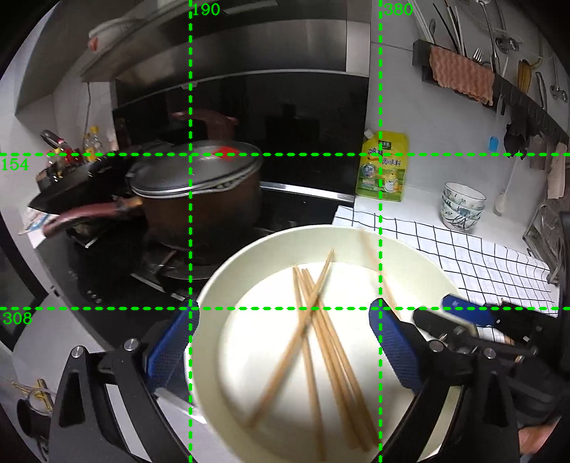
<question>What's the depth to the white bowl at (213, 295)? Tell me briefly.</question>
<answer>Close to 8.1 inches.</answer>
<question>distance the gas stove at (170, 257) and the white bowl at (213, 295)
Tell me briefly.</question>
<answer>approx 4.1 inches</answer>
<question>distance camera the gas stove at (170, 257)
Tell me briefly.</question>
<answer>About 10.2 inches.</answer>
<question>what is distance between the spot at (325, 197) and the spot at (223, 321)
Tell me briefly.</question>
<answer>15.1 inches or so.</answer>
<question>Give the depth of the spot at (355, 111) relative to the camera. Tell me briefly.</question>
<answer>Looks like 15.0 inches.</answer>
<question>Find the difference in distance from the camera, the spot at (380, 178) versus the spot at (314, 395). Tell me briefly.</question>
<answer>12.9 inches farther.</answer>
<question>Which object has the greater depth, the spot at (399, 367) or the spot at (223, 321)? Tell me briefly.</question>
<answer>I'd go with the spot at (223, 321).</answer>
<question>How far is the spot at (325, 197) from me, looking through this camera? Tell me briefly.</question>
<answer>Around 20.2 inches.</answer>
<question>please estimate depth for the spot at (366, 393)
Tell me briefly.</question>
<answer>It's about 6.4 inches away.</answer>
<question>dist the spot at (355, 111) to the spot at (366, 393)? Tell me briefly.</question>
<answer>Around 18.6 inches.</answer>
